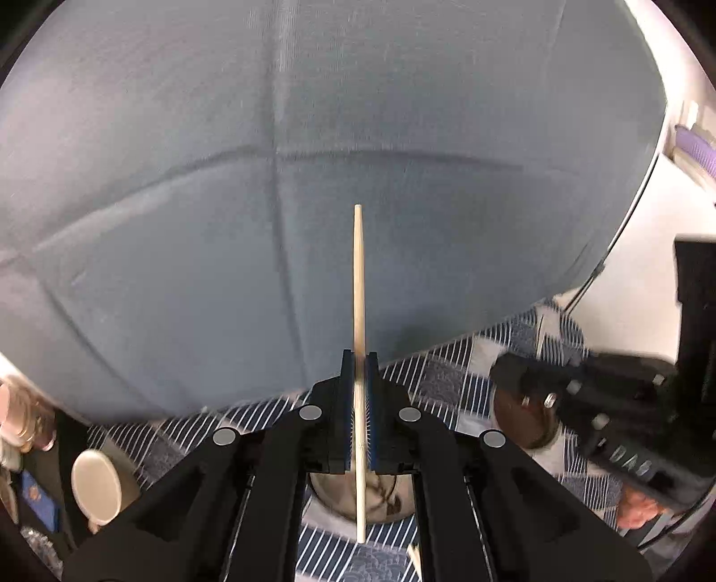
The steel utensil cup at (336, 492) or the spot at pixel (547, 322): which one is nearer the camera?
Should be the steel utensil cup at (336, 492).

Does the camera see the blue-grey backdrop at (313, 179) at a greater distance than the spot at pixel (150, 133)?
yes

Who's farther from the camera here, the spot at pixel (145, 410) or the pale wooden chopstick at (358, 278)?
It would be the spot at pixel (145, 410).

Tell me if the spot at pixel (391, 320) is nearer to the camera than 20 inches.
yes

